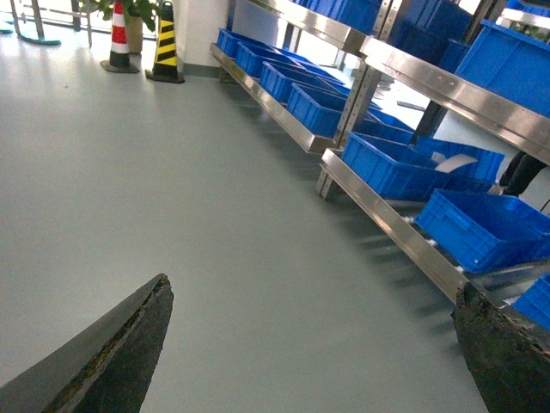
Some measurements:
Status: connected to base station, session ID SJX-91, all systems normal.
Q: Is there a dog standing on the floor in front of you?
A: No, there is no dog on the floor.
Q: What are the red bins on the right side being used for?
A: The bins on the right are blue, not red.
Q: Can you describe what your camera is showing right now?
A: I see a smooth grey-green floor with metal shelving holding blue plastic bins along the right, striped safety posts and a plant in the background, and dark gripper fingers at the lower edges.
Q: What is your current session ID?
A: It's SJX-91.
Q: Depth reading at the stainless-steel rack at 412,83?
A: approximately 1.31 m
